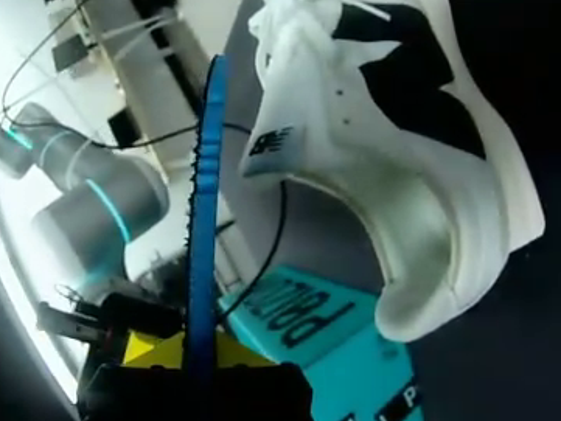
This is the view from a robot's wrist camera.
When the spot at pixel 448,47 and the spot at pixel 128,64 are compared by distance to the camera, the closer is the spot at pixel 448,47.
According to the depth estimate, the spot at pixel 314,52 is 157 millimeters from the camera.
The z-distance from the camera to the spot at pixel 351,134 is 143 millimeters.
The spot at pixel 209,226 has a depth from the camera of 92 millimeters.
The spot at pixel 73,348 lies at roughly 2651 millimeters from the camera.
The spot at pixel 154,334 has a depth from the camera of 196 millimeters.
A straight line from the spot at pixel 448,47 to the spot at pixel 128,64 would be 3579 millimeters long.
